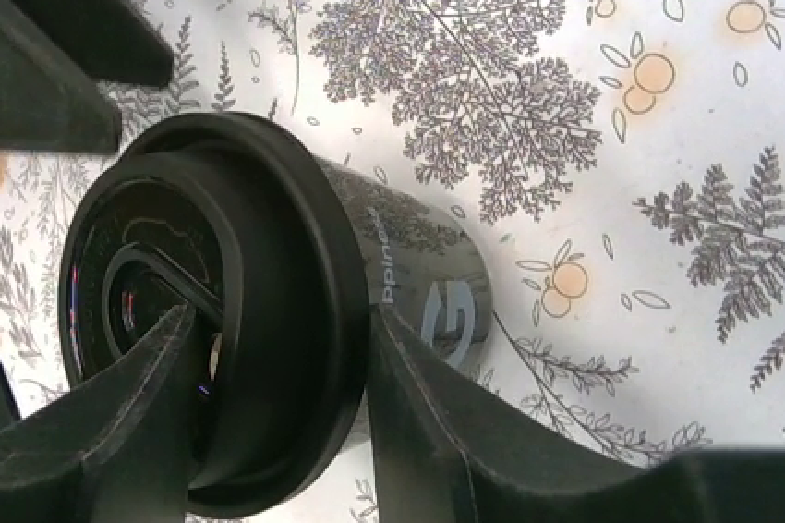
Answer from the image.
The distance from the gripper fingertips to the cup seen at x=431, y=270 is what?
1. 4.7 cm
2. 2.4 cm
1. 4.7 cm
